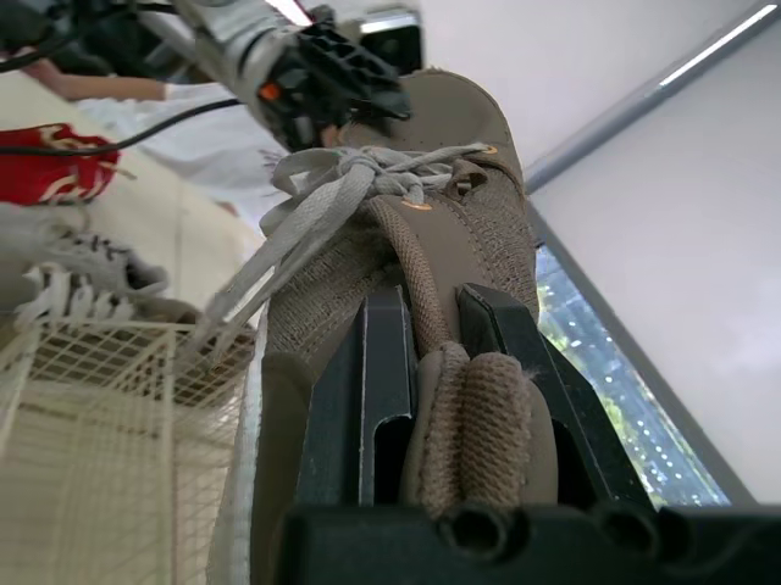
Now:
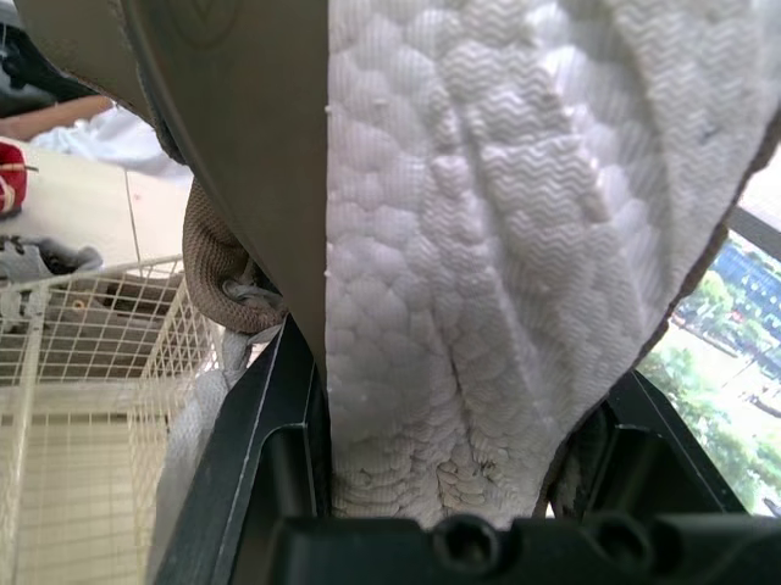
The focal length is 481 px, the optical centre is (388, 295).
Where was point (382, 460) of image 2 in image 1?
out of view
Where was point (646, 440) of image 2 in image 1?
on the gripper
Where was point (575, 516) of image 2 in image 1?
on the gripper
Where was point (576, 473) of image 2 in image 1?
on the gripper
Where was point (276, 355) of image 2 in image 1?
on the gripper
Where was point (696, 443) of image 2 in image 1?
on the gripper
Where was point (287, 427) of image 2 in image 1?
on the gripper
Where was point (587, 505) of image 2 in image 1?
on the gripper
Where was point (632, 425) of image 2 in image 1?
on the gripper
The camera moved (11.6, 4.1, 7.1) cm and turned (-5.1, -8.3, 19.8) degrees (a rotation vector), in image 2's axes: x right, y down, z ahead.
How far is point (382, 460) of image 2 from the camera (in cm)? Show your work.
Same point in image 1: out of view, so can't triangulate
Estimated depth ≈ 6.9 cm
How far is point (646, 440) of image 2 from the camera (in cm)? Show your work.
Same point in image 1: it moves with the camera, so can't triangulate
Estimated depth ≈ 6.2 cm
